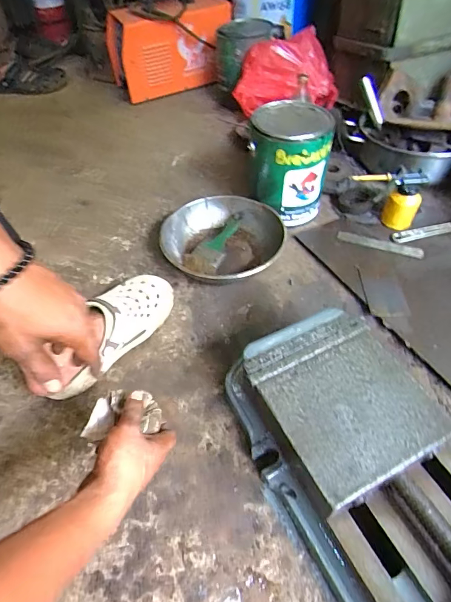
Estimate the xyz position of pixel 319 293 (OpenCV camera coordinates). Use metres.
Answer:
(0.179, -0.014, 0.726)

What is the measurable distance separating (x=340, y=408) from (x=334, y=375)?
0.141 feet

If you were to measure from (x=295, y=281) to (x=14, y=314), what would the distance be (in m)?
0.561

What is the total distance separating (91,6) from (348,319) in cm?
162.1

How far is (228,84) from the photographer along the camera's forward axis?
1208mm

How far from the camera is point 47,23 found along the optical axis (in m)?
1.743

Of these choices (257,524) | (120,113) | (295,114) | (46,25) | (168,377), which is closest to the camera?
(257,524)

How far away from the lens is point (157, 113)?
1329mm

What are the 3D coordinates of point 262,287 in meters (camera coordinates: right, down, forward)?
(0.072, -0.025, 0.744)

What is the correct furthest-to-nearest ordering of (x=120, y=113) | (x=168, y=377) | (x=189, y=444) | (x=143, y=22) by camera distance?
(x=120, y=113)
(x=143, y=22)
(x=168, y=377)
(x=189, y=444)

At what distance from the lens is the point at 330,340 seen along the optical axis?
1.684ft

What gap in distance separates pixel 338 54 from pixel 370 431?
1.079m

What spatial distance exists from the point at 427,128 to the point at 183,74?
863mm

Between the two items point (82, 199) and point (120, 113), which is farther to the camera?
point (120, 113)

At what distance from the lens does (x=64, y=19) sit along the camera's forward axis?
5.486 ft

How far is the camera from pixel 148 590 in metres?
0.444

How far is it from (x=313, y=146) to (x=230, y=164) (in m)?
0.367

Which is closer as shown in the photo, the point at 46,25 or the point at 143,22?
the point at 143,22

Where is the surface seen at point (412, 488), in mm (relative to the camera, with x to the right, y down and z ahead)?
(201, 201, 408)

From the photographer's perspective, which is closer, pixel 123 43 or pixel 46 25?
pixel 123 43

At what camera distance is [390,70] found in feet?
3.163

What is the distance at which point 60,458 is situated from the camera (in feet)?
1.784

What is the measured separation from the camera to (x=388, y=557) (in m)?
0.411
